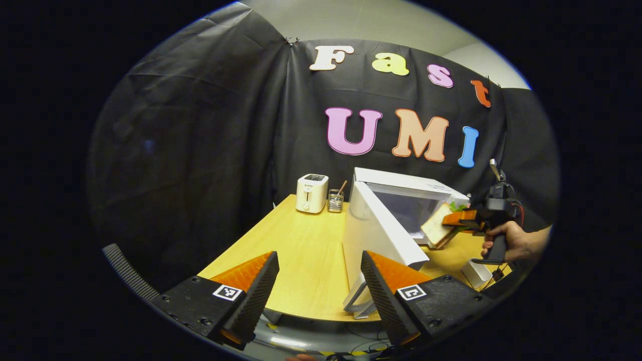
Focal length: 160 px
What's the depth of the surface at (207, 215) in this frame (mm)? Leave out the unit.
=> 520
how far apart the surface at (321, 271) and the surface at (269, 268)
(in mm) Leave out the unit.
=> 307
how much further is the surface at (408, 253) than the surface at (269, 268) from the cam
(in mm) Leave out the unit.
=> 28
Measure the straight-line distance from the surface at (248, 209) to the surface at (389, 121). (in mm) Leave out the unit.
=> 926
